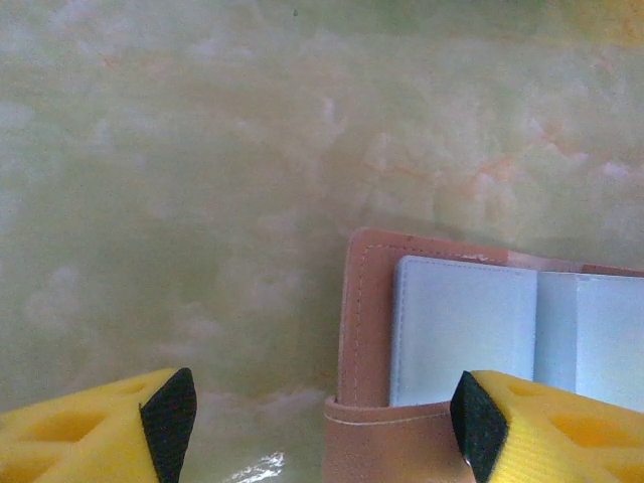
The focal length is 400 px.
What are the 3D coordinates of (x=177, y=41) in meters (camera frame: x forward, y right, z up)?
(0.100, -0.037, 0.051)

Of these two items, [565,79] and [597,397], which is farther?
[565,79]

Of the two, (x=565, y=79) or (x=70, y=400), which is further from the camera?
(x=565, y=79)

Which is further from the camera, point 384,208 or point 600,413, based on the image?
point 384,208

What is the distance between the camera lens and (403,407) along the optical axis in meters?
0.10

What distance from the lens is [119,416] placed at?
0.07 meters

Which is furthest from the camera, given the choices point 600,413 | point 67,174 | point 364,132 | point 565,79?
point 565,79

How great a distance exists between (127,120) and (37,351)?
57 mm

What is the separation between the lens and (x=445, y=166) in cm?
12.8

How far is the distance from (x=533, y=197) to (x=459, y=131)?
39 mm

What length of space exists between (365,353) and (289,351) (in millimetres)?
21

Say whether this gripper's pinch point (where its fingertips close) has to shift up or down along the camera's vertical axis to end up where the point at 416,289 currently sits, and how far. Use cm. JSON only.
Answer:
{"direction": "up", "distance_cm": 1.7}

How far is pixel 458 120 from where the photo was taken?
131mm

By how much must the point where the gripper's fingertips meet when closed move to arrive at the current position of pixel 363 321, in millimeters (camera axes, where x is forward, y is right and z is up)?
(6, 10, 9)

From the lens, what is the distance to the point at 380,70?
4.75 inches

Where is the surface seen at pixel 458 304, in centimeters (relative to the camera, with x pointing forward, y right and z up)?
(11.0, 3.8, -1.8)

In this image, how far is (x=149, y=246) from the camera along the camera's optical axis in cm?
9.7

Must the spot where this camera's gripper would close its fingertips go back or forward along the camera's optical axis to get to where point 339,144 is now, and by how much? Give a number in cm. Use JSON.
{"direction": "forward", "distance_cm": 2.0}

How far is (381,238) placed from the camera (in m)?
0.11

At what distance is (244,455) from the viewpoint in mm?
103

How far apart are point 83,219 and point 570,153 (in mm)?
163

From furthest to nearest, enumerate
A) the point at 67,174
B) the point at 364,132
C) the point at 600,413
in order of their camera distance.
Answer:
the point at 364,132
the point at 67,174
the point at 600,413

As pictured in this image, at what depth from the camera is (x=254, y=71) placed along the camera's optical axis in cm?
10.7

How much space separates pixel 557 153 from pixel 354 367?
0.11 meters

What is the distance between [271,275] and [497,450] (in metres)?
0.07

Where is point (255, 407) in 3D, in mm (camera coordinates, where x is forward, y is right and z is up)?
(104, -18, -44)

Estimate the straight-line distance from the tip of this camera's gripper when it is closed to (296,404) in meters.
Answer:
0.02
